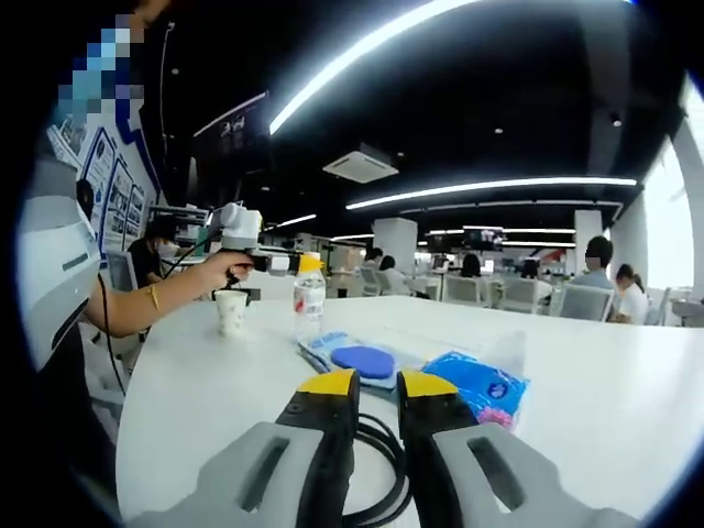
- Depth of the white patterned paper cup at [231, 314] from the viewer in metres? Leave out the unit.
= 0.39
- Report the depth value at the tissue pack at [475, 385]. [metres] Leave out the unit.
= 0.19
- Estimate the distance from the camera to pixel [493, 296]. [metres] Leave out the unit.
= 2.96
